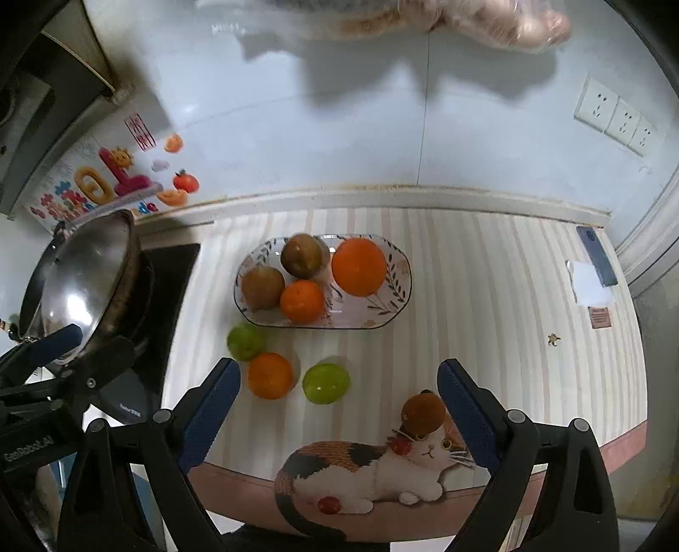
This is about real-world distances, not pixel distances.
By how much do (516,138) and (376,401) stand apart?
1.507 ft

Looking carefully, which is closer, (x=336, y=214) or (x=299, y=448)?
(x=299, y=448)

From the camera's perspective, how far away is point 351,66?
0.24 metres

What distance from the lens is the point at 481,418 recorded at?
70 mm

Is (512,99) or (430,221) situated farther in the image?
(430,221)

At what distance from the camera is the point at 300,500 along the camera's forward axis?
0.27m

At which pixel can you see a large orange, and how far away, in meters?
[358,266], 0.338 meters

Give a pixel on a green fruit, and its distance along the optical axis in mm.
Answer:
(246,341), 340 mm

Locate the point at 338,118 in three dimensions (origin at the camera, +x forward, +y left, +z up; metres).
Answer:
(0.323, -0.001, 0.247)

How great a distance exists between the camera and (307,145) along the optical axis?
1.217ft

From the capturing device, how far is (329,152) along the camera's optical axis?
0.38 m

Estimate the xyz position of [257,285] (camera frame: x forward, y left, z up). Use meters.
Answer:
(0.352, 0.111, 0.005)

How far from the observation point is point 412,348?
1.162 feet

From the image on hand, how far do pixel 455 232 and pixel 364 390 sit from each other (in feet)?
1.02

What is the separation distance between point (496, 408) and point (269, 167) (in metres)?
0.46

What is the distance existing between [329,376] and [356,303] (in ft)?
0.40

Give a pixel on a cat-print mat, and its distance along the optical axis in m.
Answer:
(377, 471), 0.282 m

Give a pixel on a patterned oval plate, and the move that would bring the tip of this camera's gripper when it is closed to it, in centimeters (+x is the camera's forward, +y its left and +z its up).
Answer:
(395, 297), offset (24.6, -8.3, 2.3)

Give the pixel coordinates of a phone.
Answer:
(596,254)

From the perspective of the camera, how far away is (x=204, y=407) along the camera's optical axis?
0.253 ft

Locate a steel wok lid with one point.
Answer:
(80,280)

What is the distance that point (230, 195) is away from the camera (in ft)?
1.55

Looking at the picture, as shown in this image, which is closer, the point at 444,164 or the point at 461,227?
the point at 444,164
